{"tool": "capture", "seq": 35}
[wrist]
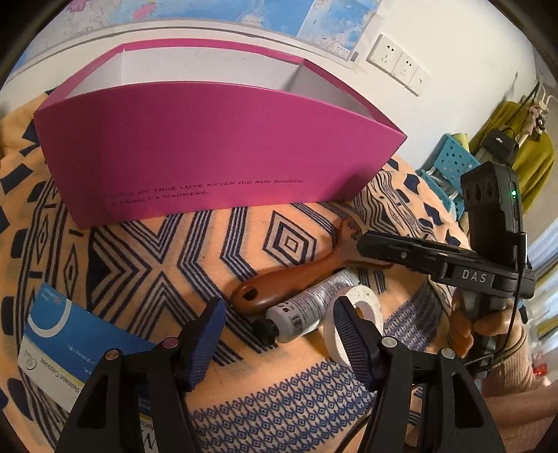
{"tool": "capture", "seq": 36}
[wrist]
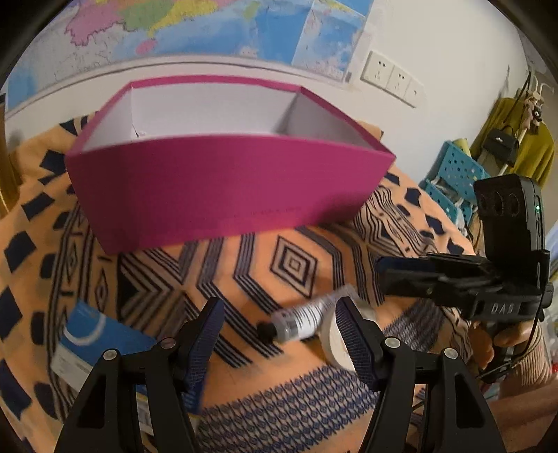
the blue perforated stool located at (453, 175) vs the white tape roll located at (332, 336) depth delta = 50.4 centimetres
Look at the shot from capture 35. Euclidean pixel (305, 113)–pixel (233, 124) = 4.6 centimetres
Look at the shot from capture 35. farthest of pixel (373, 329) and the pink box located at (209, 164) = the pink box located at (209, 164)
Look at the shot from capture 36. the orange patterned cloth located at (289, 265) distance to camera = 20.1 centimetres
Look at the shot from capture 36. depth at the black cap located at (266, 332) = 13.9 centimetres
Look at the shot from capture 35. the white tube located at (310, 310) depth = 12.7 centimetres
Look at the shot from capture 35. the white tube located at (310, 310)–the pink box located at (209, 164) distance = 11.3 centimetres
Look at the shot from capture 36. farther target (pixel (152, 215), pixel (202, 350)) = pixel (152, 215)
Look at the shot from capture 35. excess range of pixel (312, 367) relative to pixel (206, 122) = 2.6 centimetres
